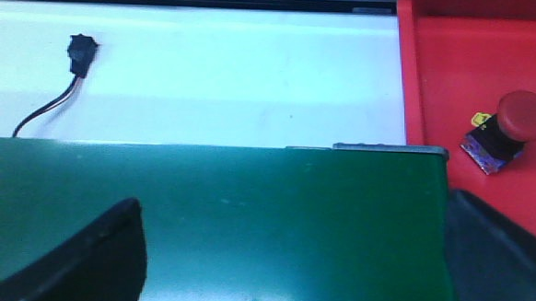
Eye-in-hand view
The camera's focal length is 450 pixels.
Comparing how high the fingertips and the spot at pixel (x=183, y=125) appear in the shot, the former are lower.
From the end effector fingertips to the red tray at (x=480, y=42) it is 37.4 centimeters.
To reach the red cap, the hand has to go right.
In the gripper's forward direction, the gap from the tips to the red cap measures 18.6 centimeters.
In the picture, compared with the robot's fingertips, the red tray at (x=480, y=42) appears higher.
